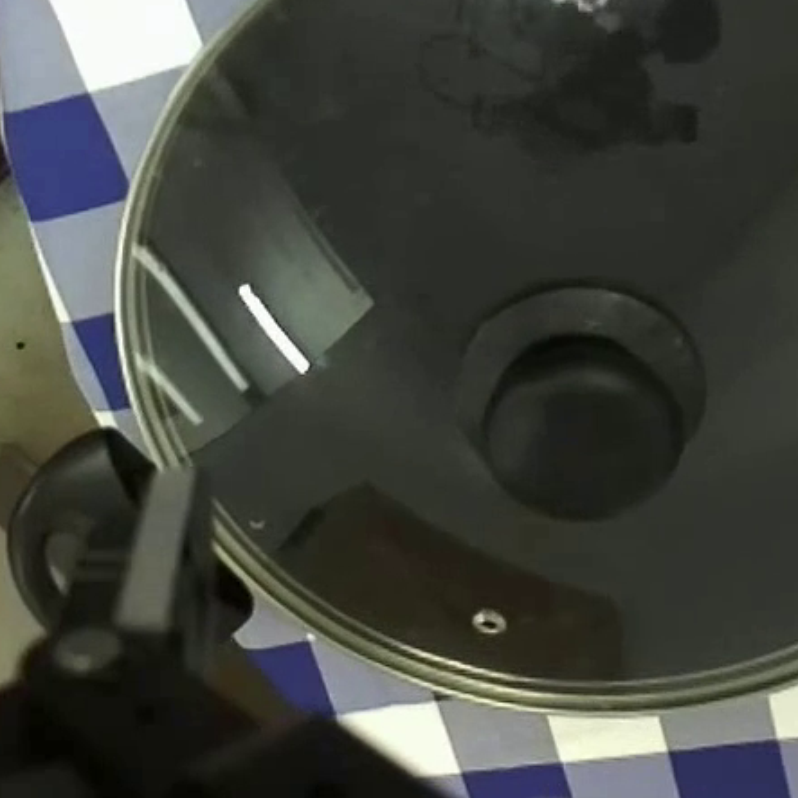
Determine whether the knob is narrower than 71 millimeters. Yes.
